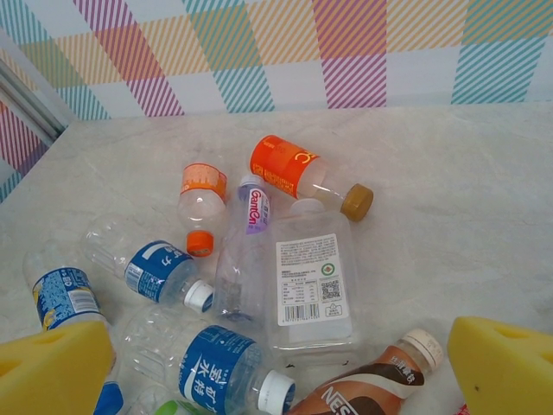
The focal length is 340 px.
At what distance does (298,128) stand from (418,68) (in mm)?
181

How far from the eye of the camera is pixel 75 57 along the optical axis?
0.576 m

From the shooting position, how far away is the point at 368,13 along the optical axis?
1.352ft

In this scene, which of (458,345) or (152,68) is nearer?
(458,345)

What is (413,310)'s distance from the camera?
1.041 ft

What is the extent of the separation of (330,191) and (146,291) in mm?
224

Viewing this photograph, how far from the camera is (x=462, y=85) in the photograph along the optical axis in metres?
0.452

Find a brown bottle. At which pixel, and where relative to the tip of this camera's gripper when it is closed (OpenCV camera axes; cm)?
(371, 391), offset (7.1, 9.7, 15.1)

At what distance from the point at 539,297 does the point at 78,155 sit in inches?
27.92

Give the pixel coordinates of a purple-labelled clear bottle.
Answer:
(246,251)

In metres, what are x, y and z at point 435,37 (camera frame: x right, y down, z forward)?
(0.201, -0.211, 0.415)

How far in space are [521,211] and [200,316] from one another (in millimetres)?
356

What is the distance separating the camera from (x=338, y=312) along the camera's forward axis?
280 millimetres

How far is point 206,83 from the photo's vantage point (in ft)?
1.818

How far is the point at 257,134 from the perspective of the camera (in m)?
0.533

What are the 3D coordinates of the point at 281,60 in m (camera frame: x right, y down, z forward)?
(0.013, -0.214, 0.491)

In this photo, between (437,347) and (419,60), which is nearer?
(437,347)

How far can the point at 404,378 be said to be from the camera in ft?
0.834

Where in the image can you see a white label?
(311,281)

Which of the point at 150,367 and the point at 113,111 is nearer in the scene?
the point at 150,367

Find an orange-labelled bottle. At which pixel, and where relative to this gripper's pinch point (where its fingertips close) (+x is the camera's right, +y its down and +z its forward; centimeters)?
[294,169], offset (2.3, -8.0, 29.6)
